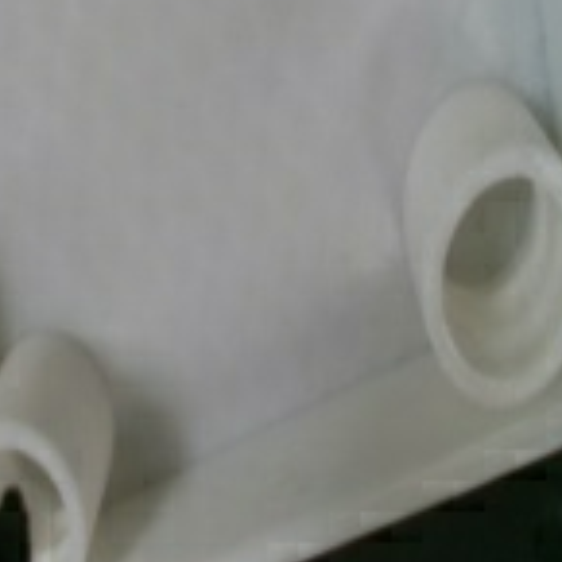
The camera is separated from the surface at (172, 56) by 5.6 inches.
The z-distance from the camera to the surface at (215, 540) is 5.8 inches.
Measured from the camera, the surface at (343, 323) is 6.3 inches away.
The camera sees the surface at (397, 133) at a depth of 5.8 inches.
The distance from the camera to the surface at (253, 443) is 6.5 inches.
